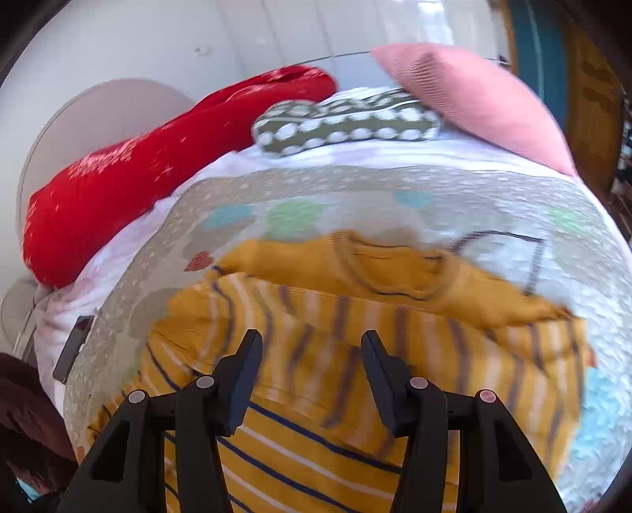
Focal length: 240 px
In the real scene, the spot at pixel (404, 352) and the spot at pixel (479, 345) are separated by 53 millimeters, point to point.
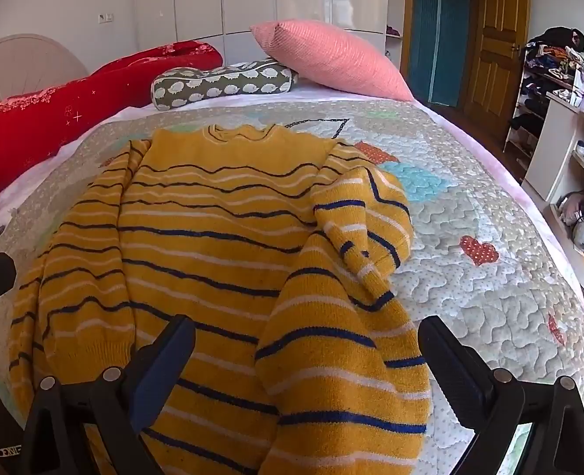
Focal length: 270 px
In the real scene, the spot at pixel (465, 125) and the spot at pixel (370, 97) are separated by 2214 millimeters, point to point.
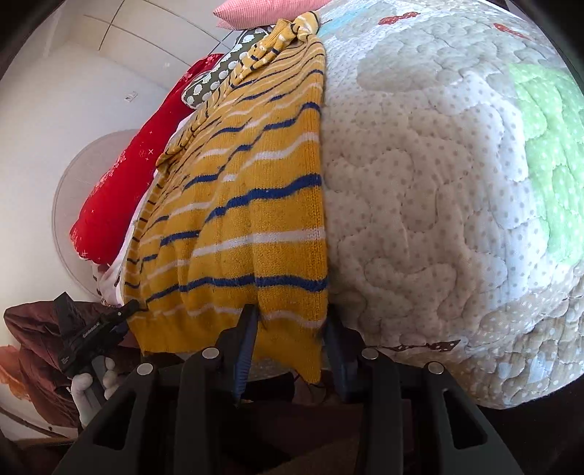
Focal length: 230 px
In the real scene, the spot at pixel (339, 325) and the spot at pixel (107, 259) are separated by 996 millimeters, point to point.
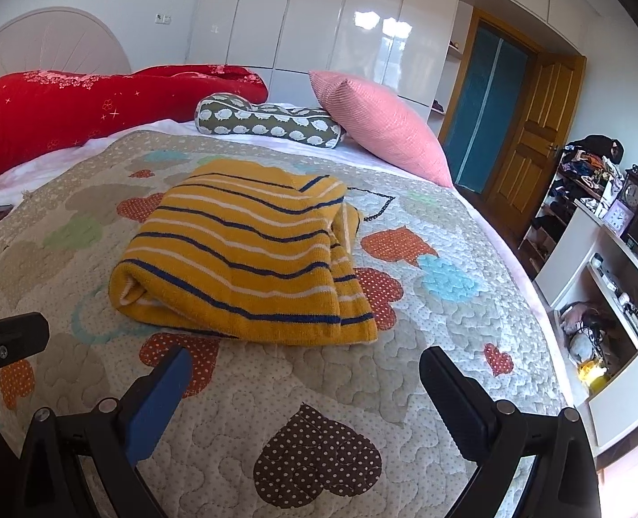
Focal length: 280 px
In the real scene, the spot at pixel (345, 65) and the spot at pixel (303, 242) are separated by 2090 millimeters, point to point.
